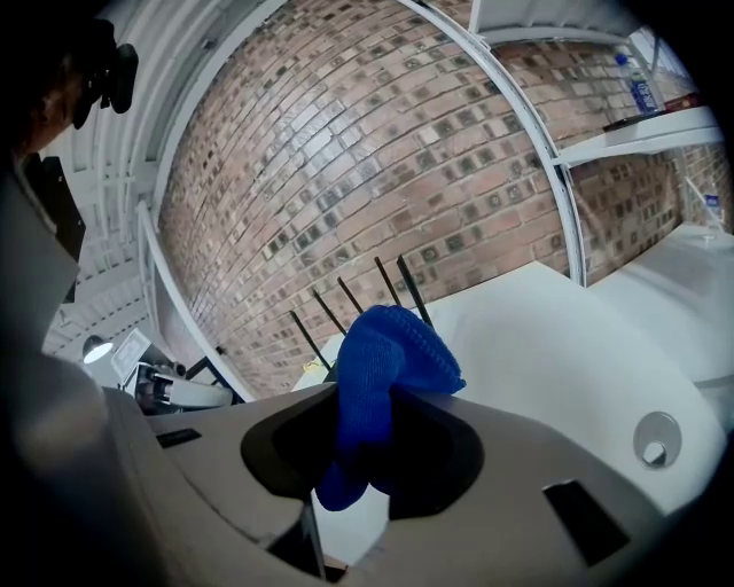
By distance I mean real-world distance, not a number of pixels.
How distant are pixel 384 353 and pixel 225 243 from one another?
42.39 inches

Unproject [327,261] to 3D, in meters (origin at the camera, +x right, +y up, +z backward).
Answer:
(-0.145, 0.114, -0.626)

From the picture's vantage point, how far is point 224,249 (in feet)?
2.588

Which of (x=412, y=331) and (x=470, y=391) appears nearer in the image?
(x=412, y=331)

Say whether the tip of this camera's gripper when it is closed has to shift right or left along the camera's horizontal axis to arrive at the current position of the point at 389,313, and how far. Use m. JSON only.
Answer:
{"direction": "right", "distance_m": 0.021}

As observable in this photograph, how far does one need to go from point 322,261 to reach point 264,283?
1.240 feet

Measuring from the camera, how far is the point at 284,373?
1068 mm

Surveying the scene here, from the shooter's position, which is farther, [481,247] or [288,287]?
[288,287]

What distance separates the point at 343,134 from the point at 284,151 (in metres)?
0.238

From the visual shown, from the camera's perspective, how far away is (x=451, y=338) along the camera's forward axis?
36.3 centimetres

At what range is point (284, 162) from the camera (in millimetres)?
514

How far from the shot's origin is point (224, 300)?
98.7 cm

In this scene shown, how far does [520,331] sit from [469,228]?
31.6 cm

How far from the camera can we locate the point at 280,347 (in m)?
0.955

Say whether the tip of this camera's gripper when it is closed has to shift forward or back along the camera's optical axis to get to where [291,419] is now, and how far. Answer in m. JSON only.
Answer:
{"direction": "back", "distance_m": 0.047}

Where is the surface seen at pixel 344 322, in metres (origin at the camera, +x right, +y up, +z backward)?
(-0.091, -0.127, -0.715)

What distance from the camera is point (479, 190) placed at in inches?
15.34

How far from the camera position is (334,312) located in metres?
0.710

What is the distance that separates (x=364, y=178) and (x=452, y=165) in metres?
0.260

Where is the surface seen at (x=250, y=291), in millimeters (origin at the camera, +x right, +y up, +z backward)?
(-633, 5, -843)

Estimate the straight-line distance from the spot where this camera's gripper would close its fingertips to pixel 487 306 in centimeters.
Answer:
41.5

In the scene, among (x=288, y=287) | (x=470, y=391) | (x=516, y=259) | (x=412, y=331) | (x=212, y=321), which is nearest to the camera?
(x=412, y=331)

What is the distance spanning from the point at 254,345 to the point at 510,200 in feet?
5.009

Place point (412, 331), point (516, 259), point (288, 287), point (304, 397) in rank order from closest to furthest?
point (304, 397), point (412, 331), point (516, 259), point (288, 287)

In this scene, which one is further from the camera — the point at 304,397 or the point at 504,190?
the point at 504,190

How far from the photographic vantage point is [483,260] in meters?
0.461

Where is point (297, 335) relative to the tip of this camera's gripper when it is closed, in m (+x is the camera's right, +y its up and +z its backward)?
(-0.350, -0.169, -0.742)
